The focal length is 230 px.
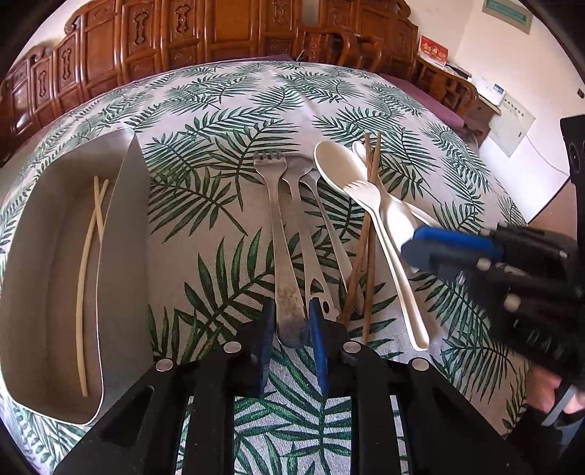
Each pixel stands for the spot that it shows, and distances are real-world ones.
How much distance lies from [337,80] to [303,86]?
115mm

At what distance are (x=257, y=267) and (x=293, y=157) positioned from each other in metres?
0.114

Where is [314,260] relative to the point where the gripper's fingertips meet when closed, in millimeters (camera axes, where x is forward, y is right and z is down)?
(16, 15, -27)

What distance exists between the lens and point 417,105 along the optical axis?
0.400 metres

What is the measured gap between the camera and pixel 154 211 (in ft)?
0.508

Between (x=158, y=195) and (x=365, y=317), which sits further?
(x=158, y=195)

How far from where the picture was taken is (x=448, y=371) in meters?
0.116

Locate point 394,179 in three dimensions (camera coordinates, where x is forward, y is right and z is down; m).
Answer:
(0.211, 0.107, -0.073)

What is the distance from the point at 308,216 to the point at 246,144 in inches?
4.28

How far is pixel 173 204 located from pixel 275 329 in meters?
0.124

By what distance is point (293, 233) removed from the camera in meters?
0.159

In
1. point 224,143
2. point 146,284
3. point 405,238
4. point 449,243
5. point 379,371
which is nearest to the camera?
point 379,371

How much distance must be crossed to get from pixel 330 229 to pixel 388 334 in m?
0.085

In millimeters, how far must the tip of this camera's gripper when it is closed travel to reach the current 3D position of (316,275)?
26

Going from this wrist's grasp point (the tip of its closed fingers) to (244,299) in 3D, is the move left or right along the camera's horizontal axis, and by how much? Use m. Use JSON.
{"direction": "left", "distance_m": 0.029}

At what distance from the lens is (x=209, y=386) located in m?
0.058

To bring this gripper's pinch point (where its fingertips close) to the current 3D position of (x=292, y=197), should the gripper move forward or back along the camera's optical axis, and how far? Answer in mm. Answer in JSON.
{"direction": "forward", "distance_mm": 44}

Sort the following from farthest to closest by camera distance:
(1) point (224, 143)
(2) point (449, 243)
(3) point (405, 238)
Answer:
(1) point (224, 143)
(3) point (405, 238)
(2) point (449, 243)

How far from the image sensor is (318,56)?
2.129 feet

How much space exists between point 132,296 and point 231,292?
6.1 cm

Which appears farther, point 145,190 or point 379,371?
point 145,190

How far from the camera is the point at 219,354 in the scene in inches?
2.92

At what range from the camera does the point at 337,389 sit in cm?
6.5

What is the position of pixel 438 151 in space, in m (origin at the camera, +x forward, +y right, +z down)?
(0.276, 0.231, -0.154)

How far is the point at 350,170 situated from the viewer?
179mm

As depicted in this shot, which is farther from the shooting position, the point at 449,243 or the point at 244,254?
the point at 244,254

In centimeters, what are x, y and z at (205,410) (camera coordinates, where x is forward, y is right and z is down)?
(4.8, -2.5, 4.6)
